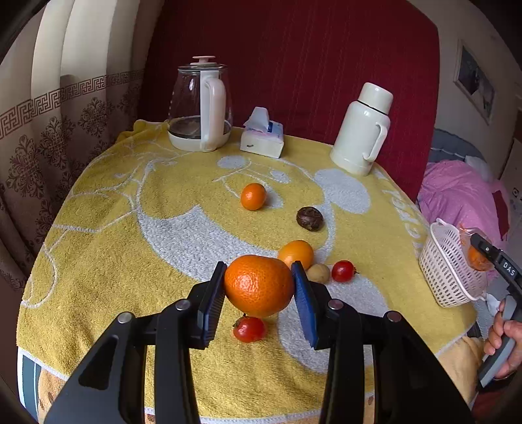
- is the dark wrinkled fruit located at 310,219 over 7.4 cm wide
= No
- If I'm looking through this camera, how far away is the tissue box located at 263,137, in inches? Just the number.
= 16.1
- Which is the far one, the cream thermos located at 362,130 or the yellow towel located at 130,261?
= cream thermos
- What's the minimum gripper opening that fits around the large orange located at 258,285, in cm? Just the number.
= 3.8
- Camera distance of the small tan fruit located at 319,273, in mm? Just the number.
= 210
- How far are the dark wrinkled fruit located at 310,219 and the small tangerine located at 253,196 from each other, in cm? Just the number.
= 8.7
